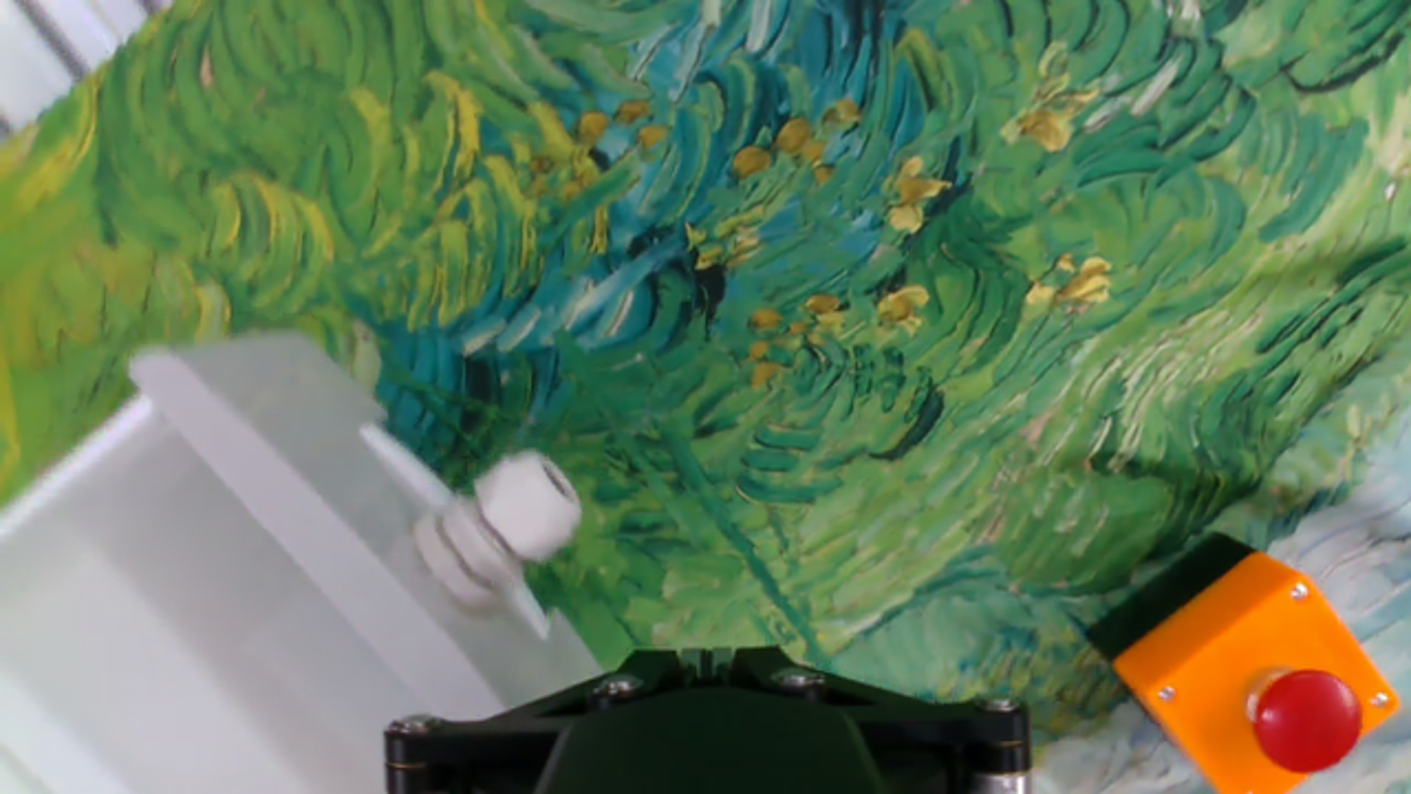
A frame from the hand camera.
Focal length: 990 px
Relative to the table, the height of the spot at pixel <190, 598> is 10.7cm.
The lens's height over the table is 42.1cm.
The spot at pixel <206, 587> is 10.7cm above the table.
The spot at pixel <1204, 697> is 6.1cm above the table.
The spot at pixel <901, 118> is 0.0cm above the table.
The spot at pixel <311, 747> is 10.9cm above the table.
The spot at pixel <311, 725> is 10.9cm above the table.
